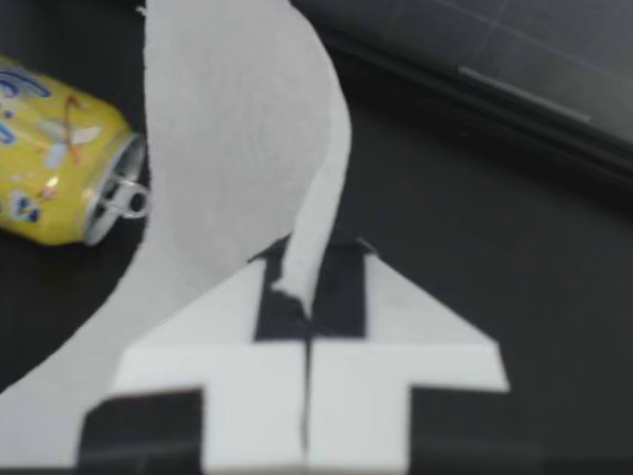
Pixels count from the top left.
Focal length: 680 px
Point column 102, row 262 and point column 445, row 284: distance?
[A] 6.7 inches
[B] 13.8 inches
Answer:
A
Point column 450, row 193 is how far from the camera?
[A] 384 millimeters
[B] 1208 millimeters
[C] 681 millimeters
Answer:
A
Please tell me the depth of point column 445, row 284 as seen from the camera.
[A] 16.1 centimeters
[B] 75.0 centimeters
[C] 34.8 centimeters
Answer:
C
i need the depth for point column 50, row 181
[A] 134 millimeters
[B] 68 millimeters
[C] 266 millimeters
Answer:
C
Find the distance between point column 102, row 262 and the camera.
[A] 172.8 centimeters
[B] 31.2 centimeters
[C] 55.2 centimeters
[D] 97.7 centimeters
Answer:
B
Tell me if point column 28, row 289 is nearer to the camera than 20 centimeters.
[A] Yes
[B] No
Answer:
B
